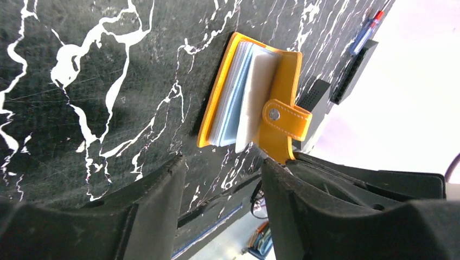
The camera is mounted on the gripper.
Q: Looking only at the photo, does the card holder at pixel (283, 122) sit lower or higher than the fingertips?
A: higher
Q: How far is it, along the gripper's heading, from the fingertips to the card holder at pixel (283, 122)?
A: about 4.7 centimeters
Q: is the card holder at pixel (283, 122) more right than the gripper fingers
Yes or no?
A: yes
